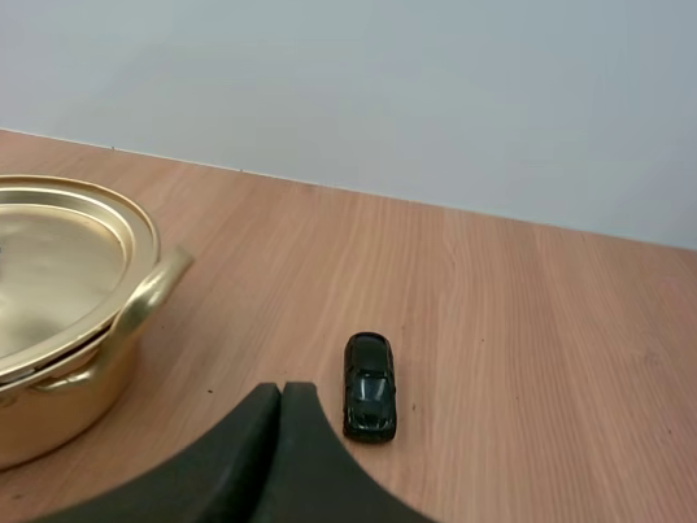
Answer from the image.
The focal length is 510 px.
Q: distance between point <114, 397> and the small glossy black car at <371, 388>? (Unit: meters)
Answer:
0.131 meters
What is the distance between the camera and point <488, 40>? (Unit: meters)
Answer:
0.398 meters
